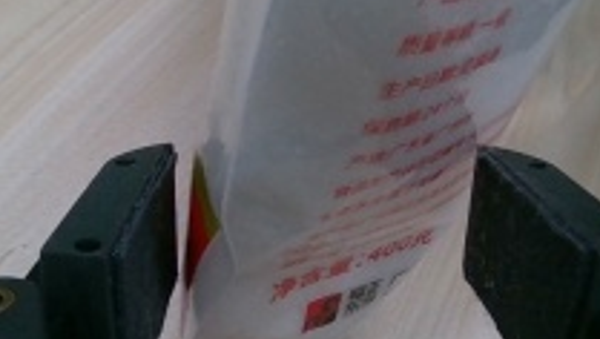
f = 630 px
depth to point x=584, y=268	75 millimetres
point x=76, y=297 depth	72 millimetres
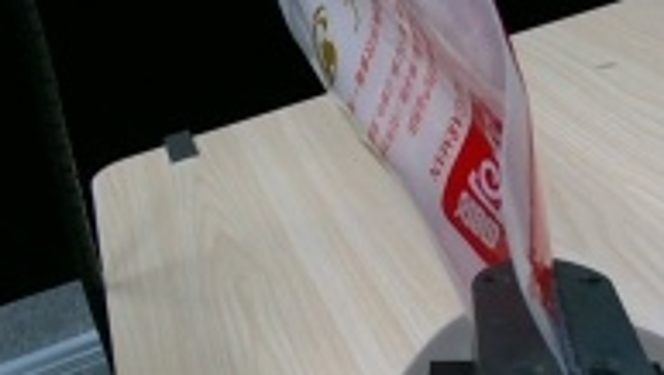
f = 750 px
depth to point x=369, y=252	420 millimetres
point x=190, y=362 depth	376 millimetres
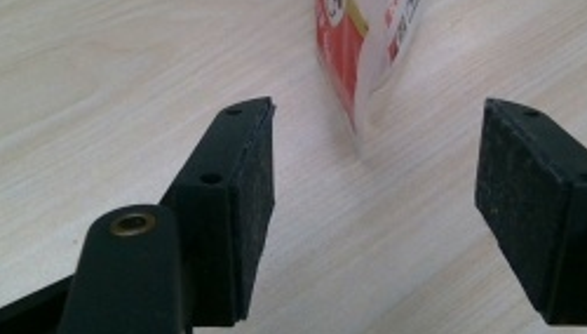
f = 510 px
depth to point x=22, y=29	207 millimetres
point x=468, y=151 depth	175 millimetres
